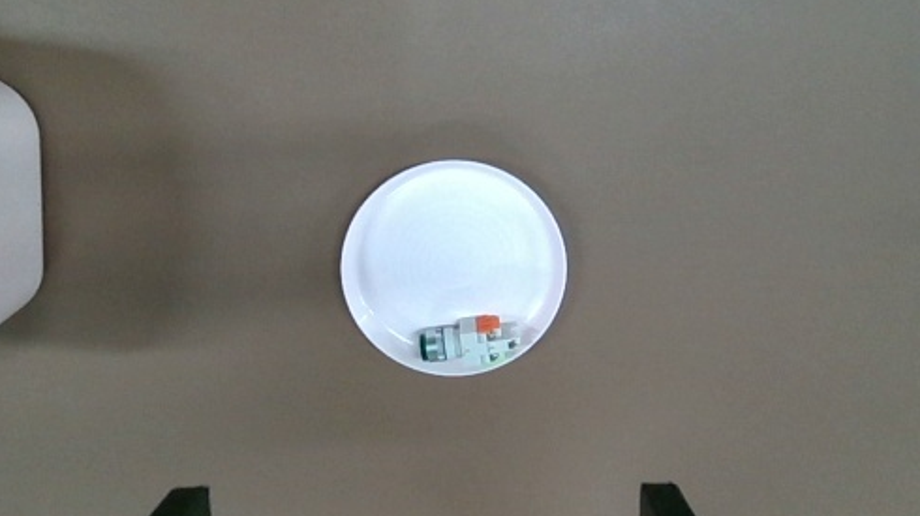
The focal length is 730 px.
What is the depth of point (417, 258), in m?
0.609
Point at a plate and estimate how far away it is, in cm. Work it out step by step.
Position in the image: (455, 239)
Opposite edges: (342, 267), (566, 267)
Size in the image = 566 − 342 = 224 px
True size ≈ 18.5 cm
Depth = focal length × true size ÷ size in the image = 730 × 18.5 ÷ 224 = 60.3 cm
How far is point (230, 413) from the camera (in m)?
0.647
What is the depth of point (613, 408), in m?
0.650
